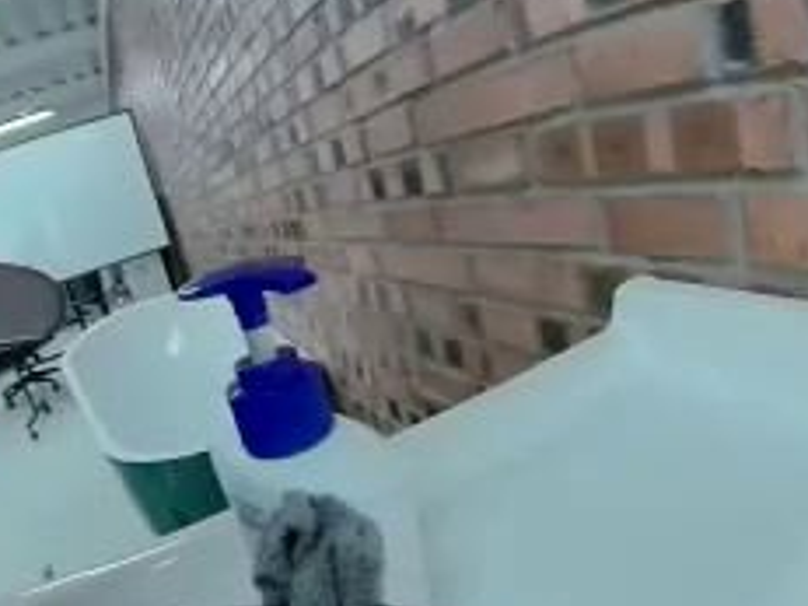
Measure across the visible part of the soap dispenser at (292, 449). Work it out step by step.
True span ≈ 4.3 cm
Edge pixels: (223, 480), (354, 422)
Span in pixels = √((354 - 223)² + (480 - 422)²) = 143 px
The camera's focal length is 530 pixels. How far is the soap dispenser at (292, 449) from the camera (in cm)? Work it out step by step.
Distance from the camera = focal length · true span / span in pixels = 530 · 4.3 / 143 = 15.9 cm
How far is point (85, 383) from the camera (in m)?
1.521
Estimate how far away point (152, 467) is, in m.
1.047
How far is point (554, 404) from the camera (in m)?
0.334
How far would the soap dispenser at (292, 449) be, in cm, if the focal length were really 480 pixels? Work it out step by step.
Distance from the camera = focal length · true span / span in pixels = 480 · 4.3 / 143 = 14.4 cm
